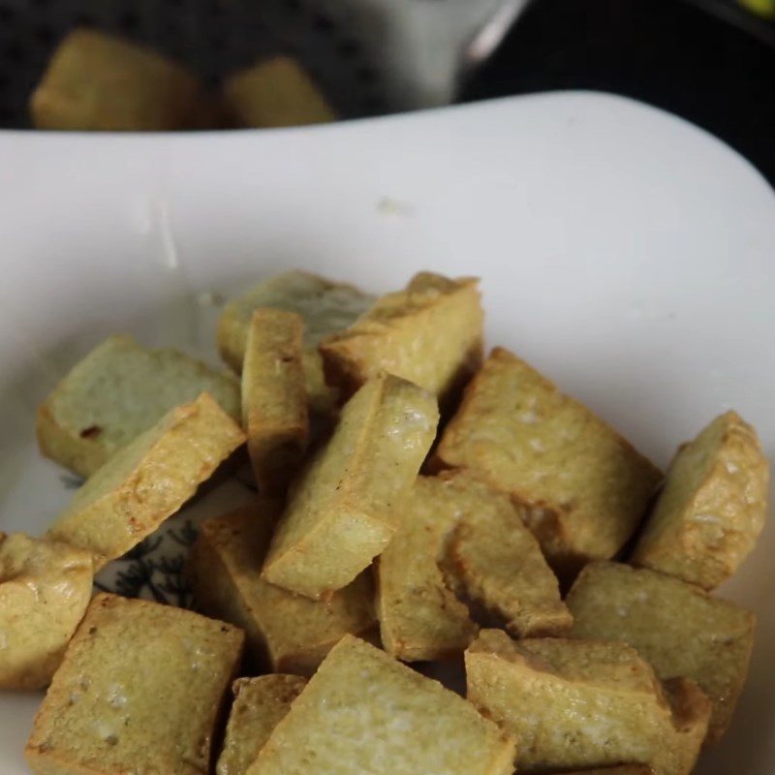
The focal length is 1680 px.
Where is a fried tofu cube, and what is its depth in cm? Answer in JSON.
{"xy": [353, 488], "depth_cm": 24.0}
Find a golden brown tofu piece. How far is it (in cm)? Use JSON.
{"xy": [550, 462], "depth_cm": 26.7}
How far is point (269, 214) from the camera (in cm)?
31.3
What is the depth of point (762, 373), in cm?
28.0
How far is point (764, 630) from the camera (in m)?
0.256
